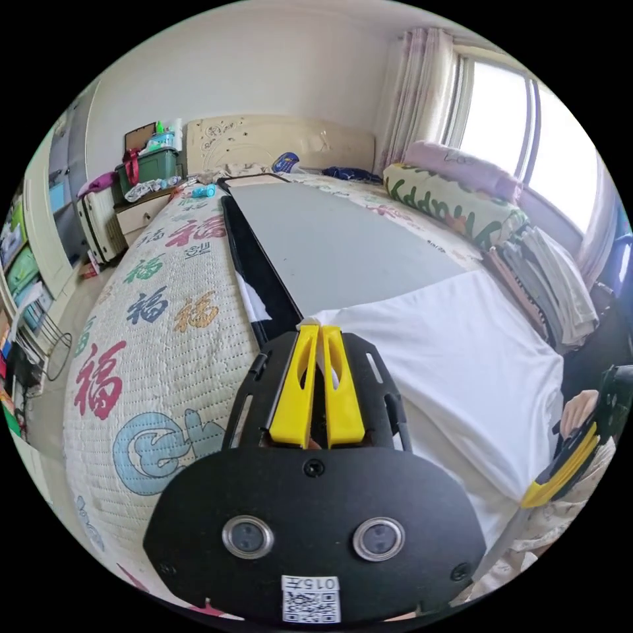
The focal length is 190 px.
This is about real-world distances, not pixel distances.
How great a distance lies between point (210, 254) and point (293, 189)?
1060mm

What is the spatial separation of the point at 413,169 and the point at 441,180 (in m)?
0.376

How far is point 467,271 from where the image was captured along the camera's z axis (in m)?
0.561

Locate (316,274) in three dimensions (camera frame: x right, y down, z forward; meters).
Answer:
(-0.004, -0.108, 0.415)

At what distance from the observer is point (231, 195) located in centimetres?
98.0

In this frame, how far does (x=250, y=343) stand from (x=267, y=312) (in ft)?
0.228

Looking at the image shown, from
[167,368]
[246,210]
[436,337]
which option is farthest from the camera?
[246,210]

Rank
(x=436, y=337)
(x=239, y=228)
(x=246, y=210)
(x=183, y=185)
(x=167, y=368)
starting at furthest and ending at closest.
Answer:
1. (x=183, y=185)
2. (x=246, y=210)
3. (x=239, y=228)
4. (x=436, y=337)
5. (x=167, y=368)

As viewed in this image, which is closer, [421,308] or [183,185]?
[421,308]

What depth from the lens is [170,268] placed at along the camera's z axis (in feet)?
1.378

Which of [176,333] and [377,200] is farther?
[377,200]

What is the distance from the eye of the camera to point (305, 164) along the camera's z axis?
2170 mm

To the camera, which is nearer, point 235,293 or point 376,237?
point 235,293

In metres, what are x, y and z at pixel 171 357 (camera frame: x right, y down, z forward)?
(-0.254, 0.062, 0.256)

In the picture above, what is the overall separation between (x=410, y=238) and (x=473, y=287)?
0.336 meters

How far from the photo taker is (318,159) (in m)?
2.186

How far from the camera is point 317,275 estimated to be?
0.412 m

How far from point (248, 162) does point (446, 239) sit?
2.571 meters

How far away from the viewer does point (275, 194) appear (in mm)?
991

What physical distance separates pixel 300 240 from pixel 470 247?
1.157 meters

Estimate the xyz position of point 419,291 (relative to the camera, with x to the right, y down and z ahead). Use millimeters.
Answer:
(253, -75, 419)

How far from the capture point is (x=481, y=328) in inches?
14.15

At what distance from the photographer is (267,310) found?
0.334 metres
